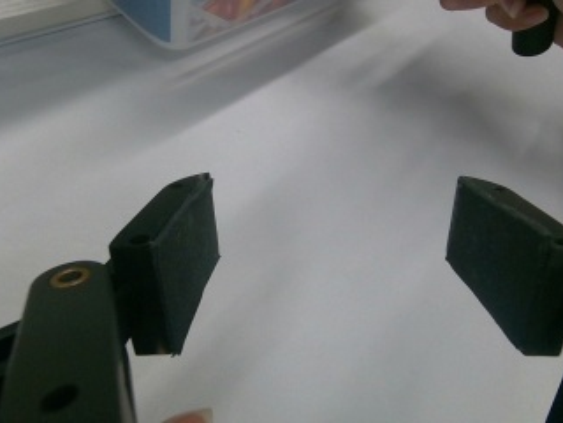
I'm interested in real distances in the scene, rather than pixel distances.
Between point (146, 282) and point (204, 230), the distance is 0.03 m.
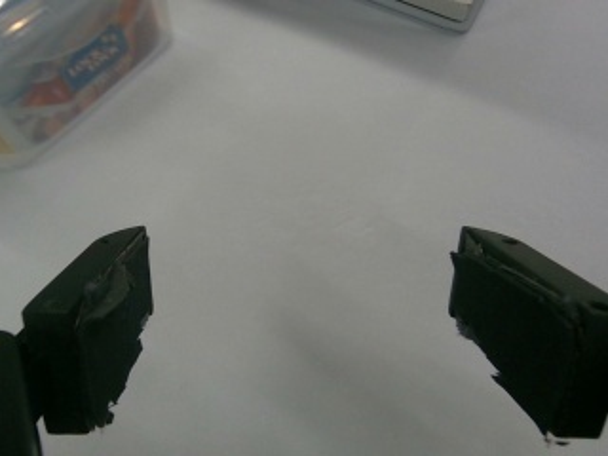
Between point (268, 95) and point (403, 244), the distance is 0.10 m.
